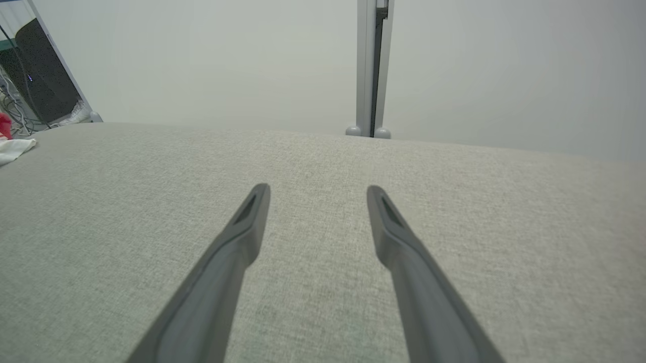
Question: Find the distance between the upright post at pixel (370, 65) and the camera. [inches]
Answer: 20.4

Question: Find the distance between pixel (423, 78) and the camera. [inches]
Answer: 19.5

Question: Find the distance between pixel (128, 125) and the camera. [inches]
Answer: 16.8

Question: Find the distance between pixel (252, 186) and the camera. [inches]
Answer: 8.9

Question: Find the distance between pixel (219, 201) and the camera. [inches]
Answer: 8.3

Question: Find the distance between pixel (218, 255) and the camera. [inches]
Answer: 2.8

